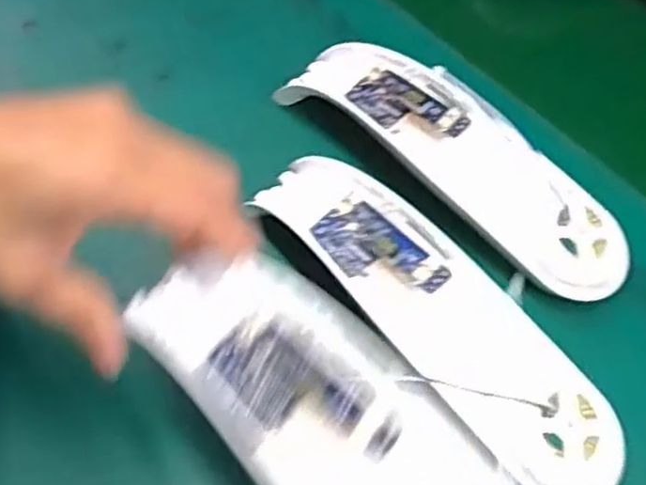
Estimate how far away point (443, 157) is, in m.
0.347
